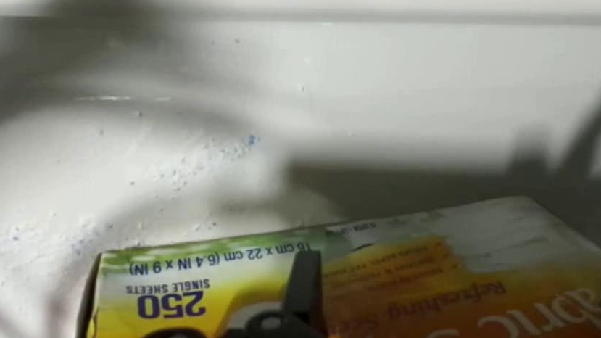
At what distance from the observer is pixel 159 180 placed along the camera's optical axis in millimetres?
200

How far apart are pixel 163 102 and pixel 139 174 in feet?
0.089

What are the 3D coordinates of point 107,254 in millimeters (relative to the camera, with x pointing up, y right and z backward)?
(-29, -64, -187)

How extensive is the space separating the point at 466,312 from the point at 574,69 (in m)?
0.146

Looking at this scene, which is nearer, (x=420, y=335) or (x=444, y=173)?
(x=420, y=335)

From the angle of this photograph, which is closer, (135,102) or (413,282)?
(413,282)

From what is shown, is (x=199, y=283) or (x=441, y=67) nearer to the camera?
(x=199, y=283)

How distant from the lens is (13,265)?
195mm

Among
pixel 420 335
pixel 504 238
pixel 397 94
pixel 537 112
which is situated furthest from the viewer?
pixel 537 112

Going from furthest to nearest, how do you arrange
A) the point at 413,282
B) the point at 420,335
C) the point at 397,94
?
the point at 397,94 → the point at 413,282 → the point at 420,335

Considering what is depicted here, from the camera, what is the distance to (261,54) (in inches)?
7.79

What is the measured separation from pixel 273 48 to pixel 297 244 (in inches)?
2.81

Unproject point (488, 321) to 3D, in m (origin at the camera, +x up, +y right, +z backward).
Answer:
(-0.045, 0.055, -0.147)

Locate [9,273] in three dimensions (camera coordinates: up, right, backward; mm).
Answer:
(-36, -99, -195)

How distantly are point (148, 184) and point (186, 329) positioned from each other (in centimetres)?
9.6

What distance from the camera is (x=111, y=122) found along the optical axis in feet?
0.625

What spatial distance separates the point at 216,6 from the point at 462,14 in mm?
103

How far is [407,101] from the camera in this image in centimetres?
21.8

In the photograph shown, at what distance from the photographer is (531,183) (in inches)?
9.79

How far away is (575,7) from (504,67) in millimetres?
53

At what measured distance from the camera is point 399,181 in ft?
0.746

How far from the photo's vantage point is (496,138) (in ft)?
0.773

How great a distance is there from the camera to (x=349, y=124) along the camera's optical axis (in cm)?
21.4
